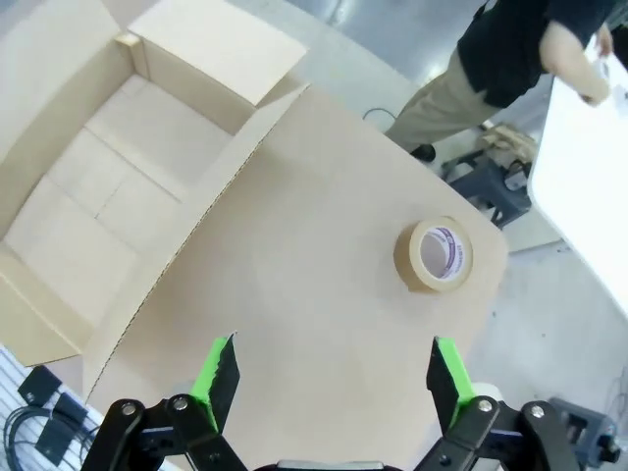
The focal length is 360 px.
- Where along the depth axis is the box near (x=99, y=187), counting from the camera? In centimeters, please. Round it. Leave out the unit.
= 44
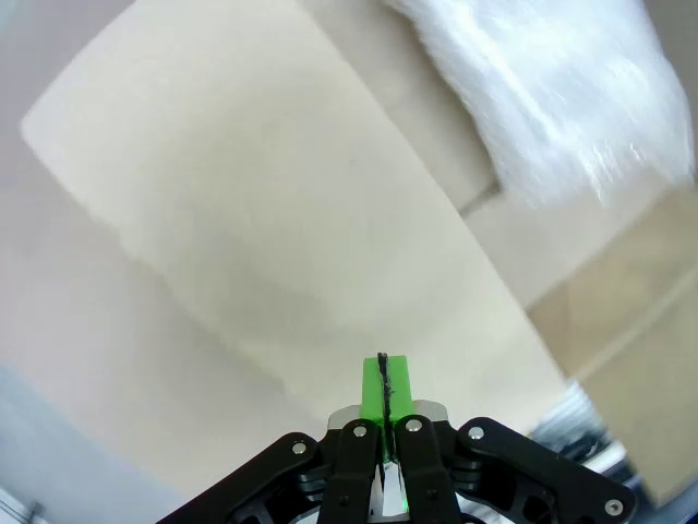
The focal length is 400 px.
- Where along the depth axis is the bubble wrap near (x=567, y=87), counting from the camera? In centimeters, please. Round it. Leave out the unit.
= 25
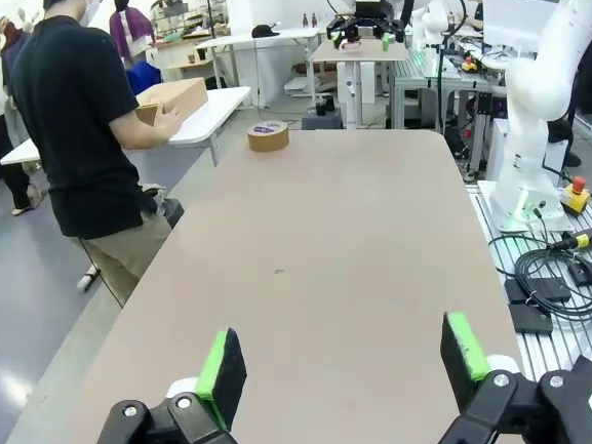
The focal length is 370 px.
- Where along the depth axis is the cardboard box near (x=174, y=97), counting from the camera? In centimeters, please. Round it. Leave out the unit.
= 124
